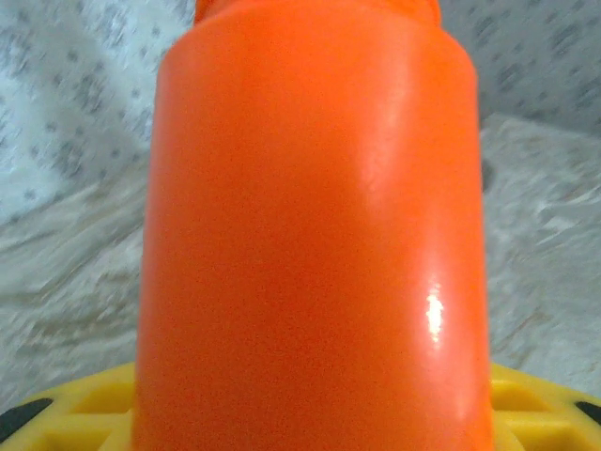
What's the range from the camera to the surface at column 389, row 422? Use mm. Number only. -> 44
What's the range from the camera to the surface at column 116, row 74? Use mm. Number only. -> 475
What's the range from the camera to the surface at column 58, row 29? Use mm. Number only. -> 408
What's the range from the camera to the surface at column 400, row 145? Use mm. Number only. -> 48
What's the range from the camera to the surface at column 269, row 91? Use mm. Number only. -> 47
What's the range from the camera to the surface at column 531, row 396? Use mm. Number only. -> 64
